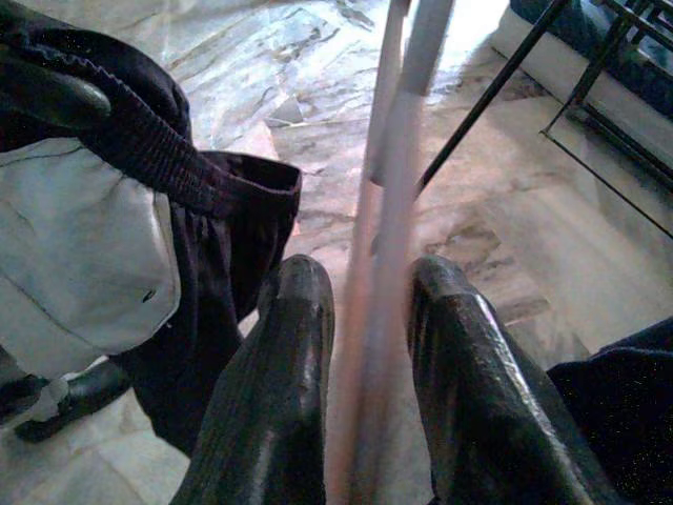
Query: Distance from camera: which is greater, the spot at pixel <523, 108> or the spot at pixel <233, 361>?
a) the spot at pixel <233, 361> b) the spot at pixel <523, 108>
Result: b
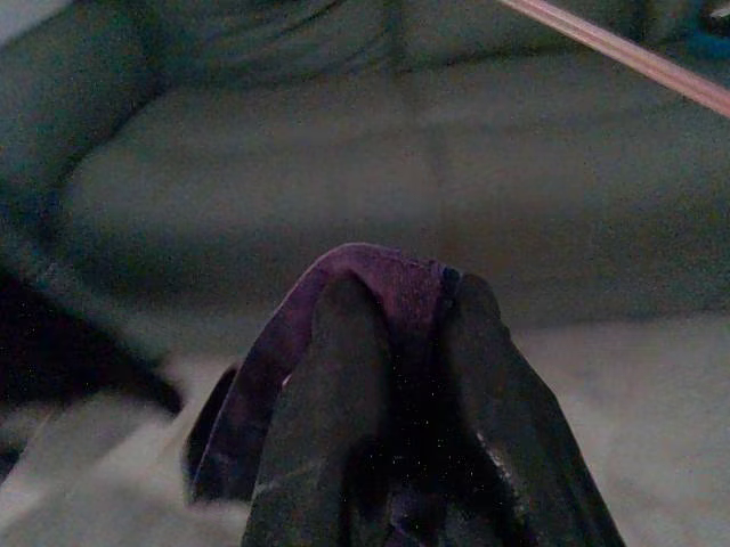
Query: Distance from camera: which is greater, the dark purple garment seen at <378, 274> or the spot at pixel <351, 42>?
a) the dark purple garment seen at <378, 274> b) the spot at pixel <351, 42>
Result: b
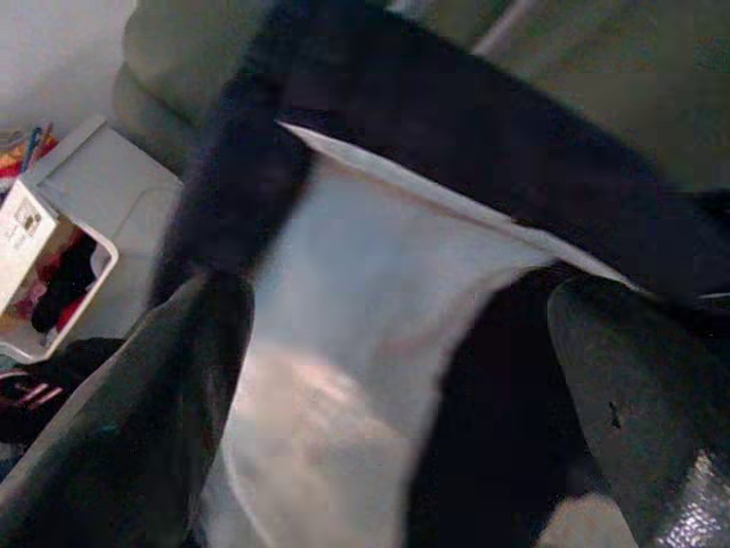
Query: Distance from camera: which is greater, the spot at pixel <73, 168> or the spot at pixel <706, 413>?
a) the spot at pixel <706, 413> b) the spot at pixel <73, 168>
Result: b
